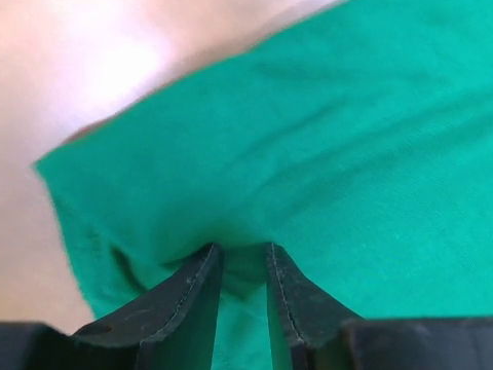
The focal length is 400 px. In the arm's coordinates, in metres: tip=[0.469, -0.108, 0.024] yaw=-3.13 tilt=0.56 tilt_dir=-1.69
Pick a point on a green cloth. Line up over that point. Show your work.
Green cloth: pixel (396, 139)
Spot straight below the gripper: (241, 250)
Error right in the picture ≈ 0.054 m
Error up in the picture ≈ 0.040 m
Picture right, in the arm's axes = (cos(yaw), sin(yaw)) = (cos(-3.13), sin(-3.13)) = (-1.000, -0.012)
Picture up, in the arm's axes = (-sin(yaw), cos(yaw)) = (0.012, -1.000)
Move = error right × picture right + error up × picture up = 0.054 × (-1.000, -0.012) + 0.040 × (0.012, -1.000) = (-0.054, -0.041) m
Goal = tip + move = (0.469, -0.108) + (-0.054, -0.041) = (0.415, -0.149) m
Distance to move = √((-0.054)² + (-0.041)²) = 0.068 m
Lined up to begin with (within 0.02 m)? 0.068 ≥ 0.02, so no
